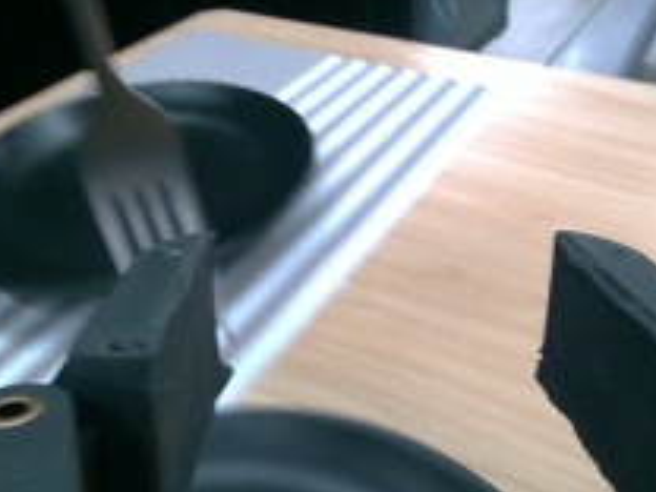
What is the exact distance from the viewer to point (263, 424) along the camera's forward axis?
229mm

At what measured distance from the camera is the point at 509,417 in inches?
10.55

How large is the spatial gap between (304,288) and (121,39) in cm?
123.7

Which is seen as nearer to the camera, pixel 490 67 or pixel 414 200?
pixel 414 200

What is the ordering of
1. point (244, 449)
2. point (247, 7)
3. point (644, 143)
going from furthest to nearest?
point (247, 7) > point (644, 143) > point (244, 449)

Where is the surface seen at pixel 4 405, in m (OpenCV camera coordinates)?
(-0.031, 0.015, 0.066)

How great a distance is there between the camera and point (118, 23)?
4.574 feet

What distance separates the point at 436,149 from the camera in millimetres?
428

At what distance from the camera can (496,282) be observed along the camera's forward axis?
0.330 meters

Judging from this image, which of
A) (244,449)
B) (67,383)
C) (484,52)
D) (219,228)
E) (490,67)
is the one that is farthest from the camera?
(484,52)

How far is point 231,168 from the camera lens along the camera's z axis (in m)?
0.412

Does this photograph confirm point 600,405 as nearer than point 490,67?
Yes

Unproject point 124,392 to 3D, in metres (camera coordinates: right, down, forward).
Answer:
(-0.021, 0.015, 0.070)

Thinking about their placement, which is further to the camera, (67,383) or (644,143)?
(644,143)

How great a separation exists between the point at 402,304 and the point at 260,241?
89mm

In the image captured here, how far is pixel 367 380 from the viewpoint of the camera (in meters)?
0.288

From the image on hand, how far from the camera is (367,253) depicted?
354 millimetres

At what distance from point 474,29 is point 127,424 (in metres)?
1.994

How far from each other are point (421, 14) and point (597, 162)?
1.251 m

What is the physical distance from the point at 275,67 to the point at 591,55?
178.0cm

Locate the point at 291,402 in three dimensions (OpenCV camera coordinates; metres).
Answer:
(-0.015, 0.064, 0.282)

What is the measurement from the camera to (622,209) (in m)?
0.367

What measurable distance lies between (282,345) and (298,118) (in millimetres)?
162
